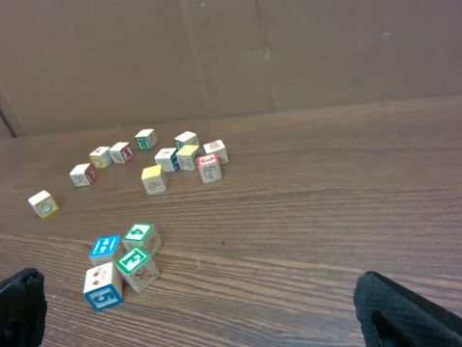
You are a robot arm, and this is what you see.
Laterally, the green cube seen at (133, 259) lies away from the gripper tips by eight centimetres left.
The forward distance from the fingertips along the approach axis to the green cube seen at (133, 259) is eighteen centimetres.
